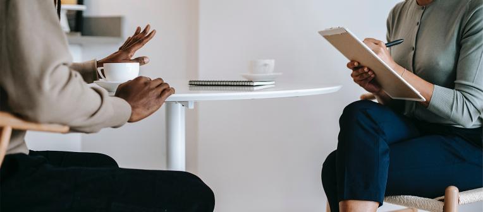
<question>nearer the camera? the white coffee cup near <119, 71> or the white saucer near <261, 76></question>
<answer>The white coffee cup</answer>
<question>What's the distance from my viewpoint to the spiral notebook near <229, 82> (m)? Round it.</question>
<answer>~2.02 m</answer>
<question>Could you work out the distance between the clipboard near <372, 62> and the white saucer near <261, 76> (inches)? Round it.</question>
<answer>~14 in</answer>
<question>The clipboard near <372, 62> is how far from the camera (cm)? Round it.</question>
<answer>~201 cm</answer>
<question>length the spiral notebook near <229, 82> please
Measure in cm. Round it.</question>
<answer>~22 cm</answer>
